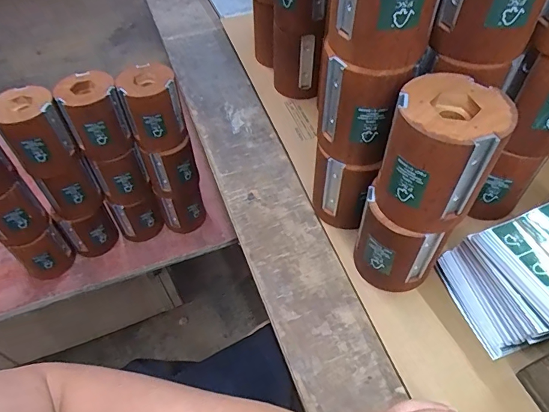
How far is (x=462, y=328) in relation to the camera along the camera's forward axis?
39.4cm

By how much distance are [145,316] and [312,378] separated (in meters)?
0.83

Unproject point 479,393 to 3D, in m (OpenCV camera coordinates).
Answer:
(0.179, 0.163, 0.358)

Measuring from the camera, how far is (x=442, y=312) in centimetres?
40.5

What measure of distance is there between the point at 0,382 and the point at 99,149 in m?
0.38

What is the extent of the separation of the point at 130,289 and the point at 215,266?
22.5cm

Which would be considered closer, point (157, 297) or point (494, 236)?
point (494, 236)

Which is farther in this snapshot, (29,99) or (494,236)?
(29,99)

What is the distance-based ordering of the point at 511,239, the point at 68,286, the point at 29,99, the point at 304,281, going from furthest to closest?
1. the point at 68,286
2. the point at 29,99
3. the point at 304,281
4. the point at 511,239

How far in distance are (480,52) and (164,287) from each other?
0.93 meters

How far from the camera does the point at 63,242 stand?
0.70m

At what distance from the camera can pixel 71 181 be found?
2.030 ft

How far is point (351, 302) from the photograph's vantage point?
0.42 metres

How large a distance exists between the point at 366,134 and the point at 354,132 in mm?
11

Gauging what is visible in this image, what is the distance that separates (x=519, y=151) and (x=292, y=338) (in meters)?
0.28

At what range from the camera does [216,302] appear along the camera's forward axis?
3.771ft

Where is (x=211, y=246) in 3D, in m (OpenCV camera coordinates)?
(-0.114, 0.074, 0.747)

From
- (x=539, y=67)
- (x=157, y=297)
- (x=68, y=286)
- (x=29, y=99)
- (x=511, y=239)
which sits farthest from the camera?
(x=157, y=297)

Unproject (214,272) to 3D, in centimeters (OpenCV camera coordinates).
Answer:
(-16.4, 18.2, 112.5)

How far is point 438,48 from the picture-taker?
1.066 feet

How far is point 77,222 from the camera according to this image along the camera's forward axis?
67.7cm

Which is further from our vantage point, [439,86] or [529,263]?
[529,263]

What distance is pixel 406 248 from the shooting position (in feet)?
1.16
